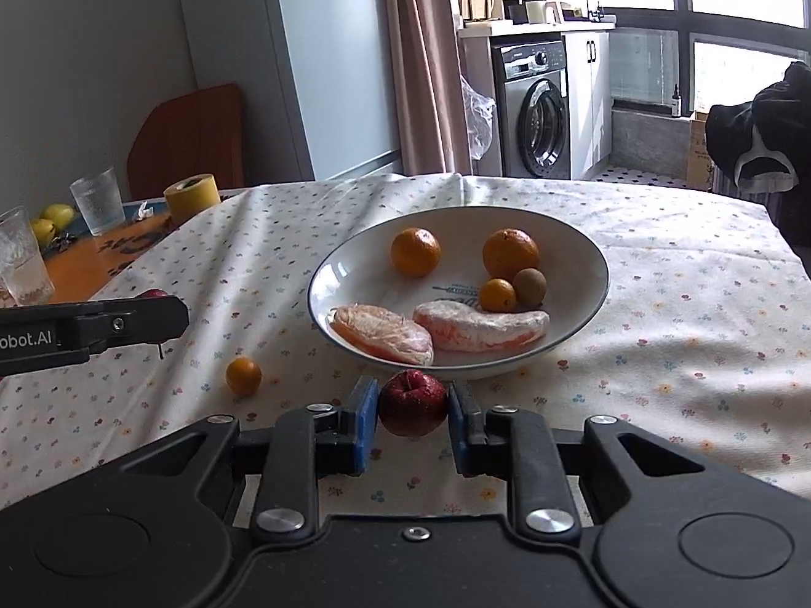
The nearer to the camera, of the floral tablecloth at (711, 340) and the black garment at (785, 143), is the floral tablecloth.
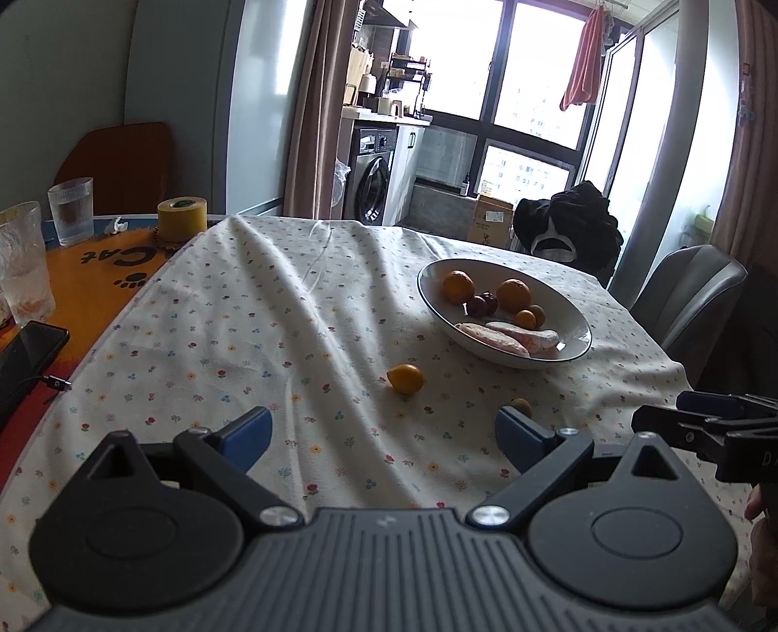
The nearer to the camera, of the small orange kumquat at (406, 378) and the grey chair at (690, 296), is the small orange kumquat.
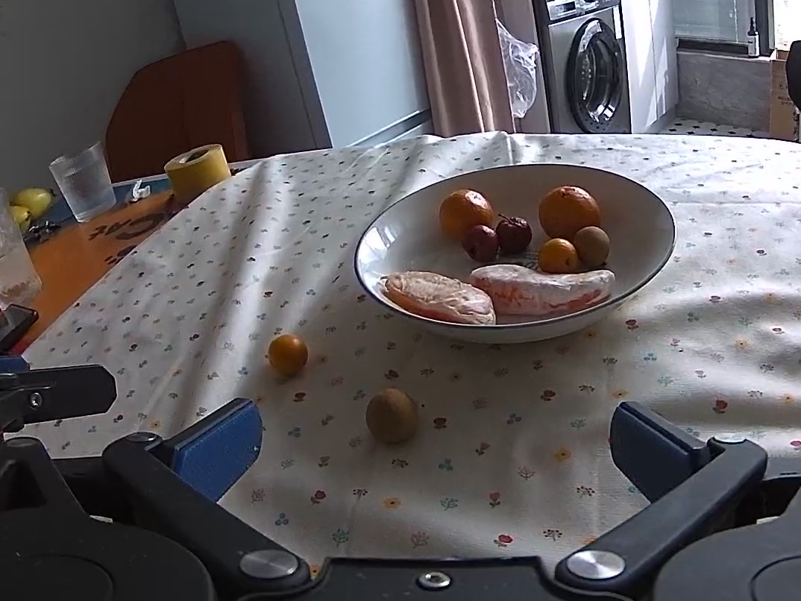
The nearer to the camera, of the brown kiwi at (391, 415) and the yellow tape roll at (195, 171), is the brown kiwi.
